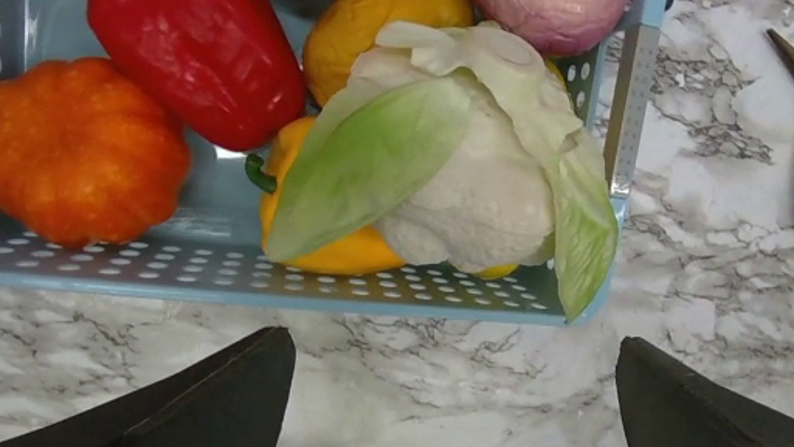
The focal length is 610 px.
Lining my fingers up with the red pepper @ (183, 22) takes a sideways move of 0.11 m to the left.
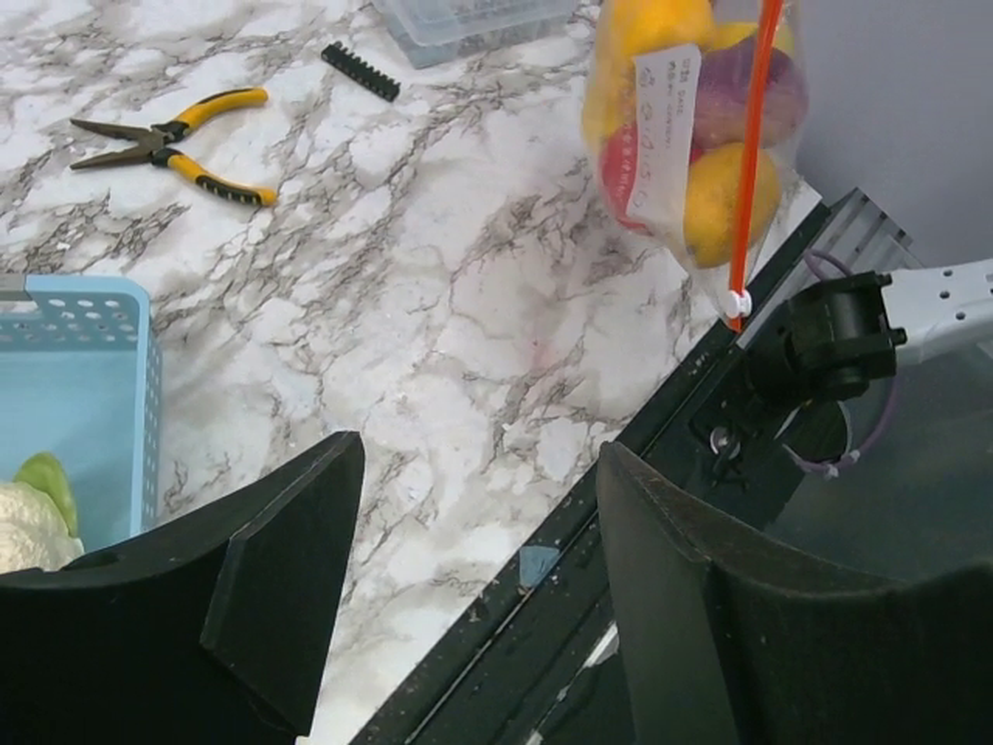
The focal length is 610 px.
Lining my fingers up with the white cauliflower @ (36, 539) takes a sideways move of 0.24 m to the left.
